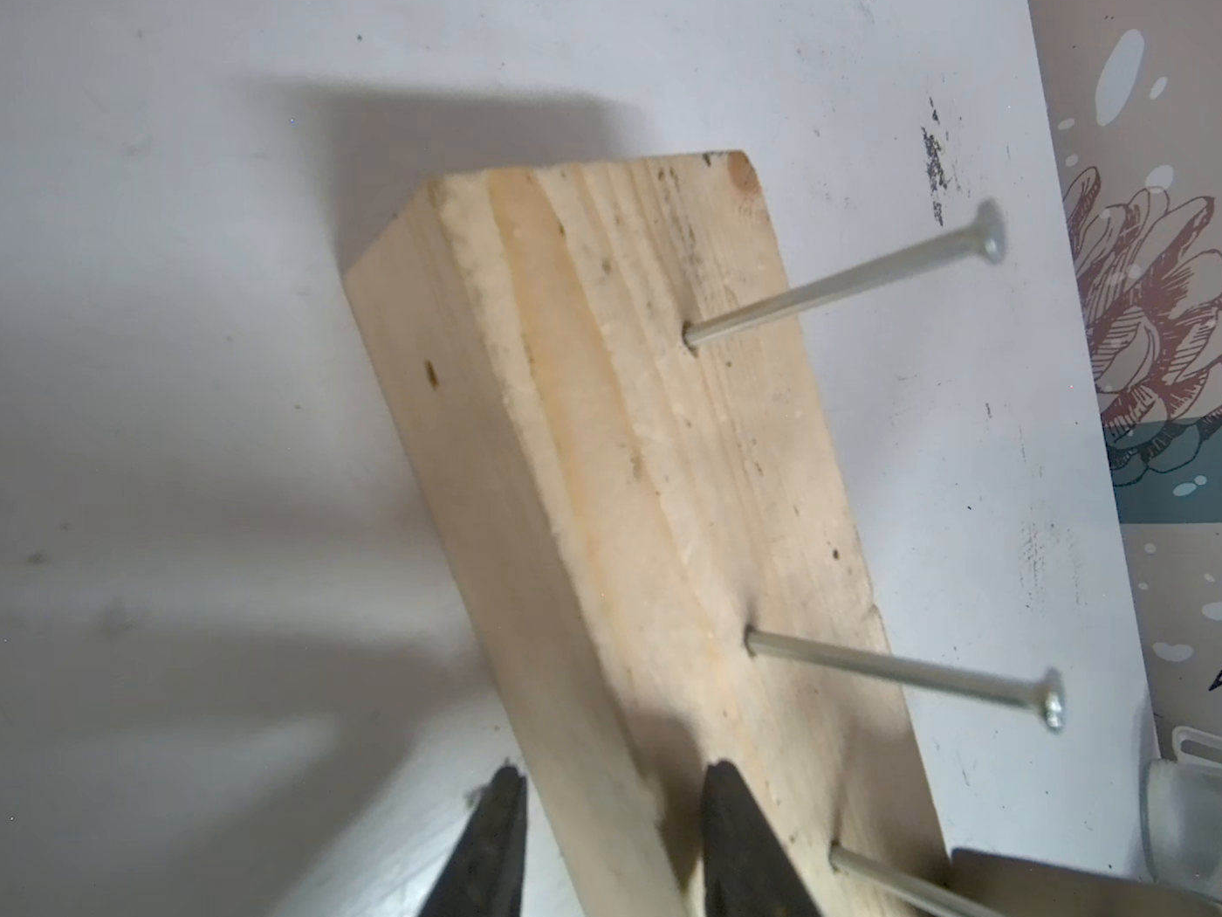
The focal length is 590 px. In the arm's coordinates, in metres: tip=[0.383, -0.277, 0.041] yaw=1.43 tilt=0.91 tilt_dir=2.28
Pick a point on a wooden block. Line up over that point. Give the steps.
Wooden block: pixel (627, 471)
Spot straight below the gripper: (609, 791)
Error right in the image ≈ -0.005 m, after correcting for the viewing angle (in raw pixels, the point is right of the landing spot)
Error up in the image ≈ 0.048 m
Image right, in the arm's axes = (cos(yaw), sin(yaw)) = (cos(1.43), sin(1.43)) = (0.140, 0.990)
Image up, in the arm's axes = (-sin(yaw), cos(yaw)) = (-0.990, 0.140)
Move = error right × image right + error up × image up = -0.005 × (0.140, 0.990) + 0.048 × (-0.990, 0.140) = (-0.048, 0.002) m
Target = tip + move = (0.383, -0.277) + (-0.048, 0.002) = (0.335, -0.275) m
Distance to move = √((-0.048)² + 0.002²) = 0.048 m
Lined up to begin with (within 0.02 m)? 0.048 ≥ 0.02, so no
